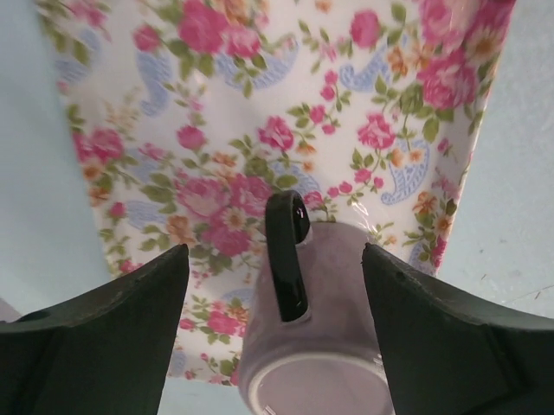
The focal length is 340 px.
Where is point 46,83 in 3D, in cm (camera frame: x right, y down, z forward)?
(-13.4, -7.3, 19.2)

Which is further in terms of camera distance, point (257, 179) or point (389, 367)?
point (257, 179)

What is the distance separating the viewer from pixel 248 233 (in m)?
0.219

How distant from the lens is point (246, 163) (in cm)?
19.7

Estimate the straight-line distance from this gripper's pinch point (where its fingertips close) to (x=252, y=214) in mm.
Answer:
66

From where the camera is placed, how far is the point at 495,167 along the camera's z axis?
0.181 m

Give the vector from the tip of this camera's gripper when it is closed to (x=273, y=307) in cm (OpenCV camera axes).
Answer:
(-0.1, 2.6, 0.2)

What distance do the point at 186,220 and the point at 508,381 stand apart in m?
0.193

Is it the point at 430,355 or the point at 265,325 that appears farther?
the point at 265,325

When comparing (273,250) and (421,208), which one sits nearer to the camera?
(273,250)

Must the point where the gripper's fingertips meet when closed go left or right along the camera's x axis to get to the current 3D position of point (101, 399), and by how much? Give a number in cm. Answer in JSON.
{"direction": "left", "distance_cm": 3.9}

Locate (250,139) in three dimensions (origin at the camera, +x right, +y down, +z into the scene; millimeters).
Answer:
(-16, -40, 189)

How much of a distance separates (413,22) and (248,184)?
117 millimetres

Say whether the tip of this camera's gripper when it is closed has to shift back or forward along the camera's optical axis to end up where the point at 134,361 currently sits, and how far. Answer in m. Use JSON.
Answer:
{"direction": "back", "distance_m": 0.058}

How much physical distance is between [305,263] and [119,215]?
13.3cm

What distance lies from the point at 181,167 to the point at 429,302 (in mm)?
162

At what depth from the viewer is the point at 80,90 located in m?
0.183

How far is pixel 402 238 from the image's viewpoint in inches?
8.13

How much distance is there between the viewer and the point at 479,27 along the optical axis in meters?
0.148

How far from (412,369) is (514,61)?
0.150m

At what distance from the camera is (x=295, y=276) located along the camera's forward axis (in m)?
0.140

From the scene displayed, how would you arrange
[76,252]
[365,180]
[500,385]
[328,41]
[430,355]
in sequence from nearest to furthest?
[500,385] < [430,355] < [328,41] < [365,180] < [76,252]

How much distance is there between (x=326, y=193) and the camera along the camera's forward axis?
199 millimetres

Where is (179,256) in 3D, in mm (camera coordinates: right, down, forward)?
(-39, 18, 132)

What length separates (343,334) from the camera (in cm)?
13.8

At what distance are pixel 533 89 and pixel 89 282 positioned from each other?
1.024 ft

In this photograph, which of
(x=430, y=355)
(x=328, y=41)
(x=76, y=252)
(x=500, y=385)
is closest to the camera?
(x=500, y=385)
